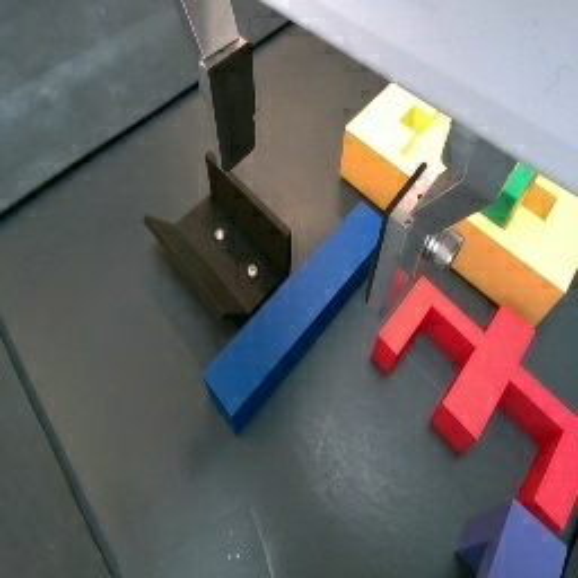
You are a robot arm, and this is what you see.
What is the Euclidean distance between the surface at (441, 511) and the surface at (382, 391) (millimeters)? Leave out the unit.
79
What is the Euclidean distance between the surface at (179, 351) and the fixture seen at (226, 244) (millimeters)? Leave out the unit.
95
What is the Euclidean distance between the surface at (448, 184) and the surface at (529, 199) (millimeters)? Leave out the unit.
330
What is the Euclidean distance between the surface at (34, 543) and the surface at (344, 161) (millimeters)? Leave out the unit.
370
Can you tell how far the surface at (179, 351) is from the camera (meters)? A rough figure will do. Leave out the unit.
0.32
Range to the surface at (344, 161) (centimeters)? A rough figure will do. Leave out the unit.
40
